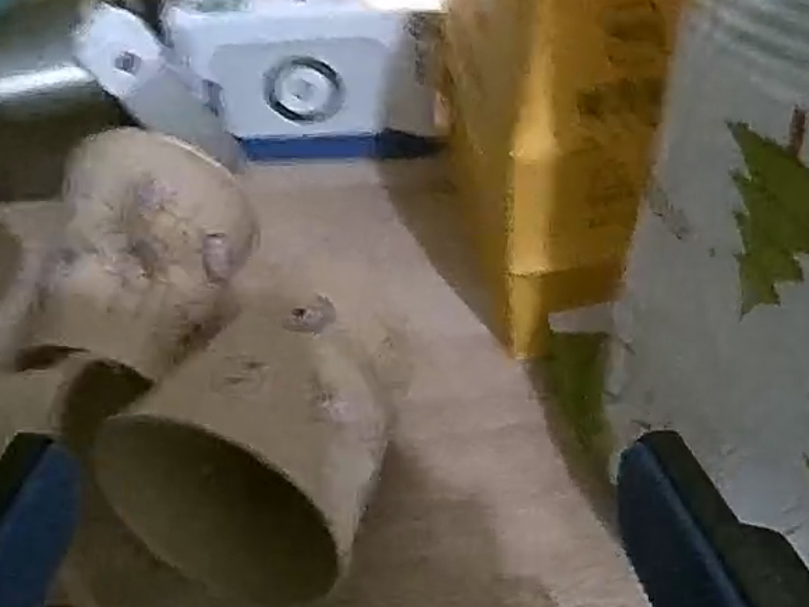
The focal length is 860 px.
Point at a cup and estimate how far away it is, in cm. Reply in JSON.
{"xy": [161, 225], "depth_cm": 25.9}
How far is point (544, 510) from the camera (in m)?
0.242
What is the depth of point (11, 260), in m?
0.344
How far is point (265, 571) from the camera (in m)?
0.225
